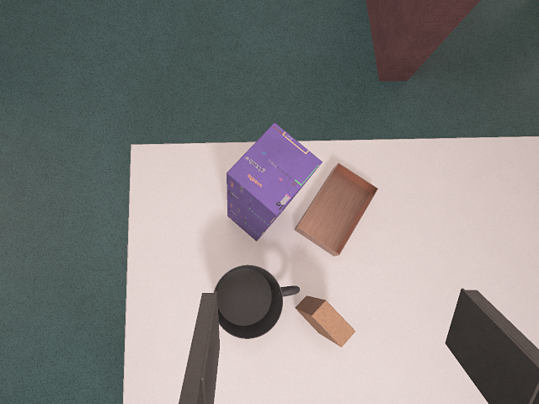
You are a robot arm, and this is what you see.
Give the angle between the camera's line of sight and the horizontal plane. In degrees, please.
75
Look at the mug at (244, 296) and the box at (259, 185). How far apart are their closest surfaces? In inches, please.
1.8
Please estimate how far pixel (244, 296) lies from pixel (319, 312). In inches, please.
5.9
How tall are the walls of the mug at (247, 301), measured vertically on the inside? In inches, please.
4.4
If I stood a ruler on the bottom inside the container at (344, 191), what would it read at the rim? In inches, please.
1.1
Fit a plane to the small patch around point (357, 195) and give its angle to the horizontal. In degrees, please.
0
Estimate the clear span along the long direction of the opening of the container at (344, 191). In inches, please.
5.5
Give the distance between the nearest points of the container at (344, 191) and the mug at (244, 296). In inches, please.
3.5
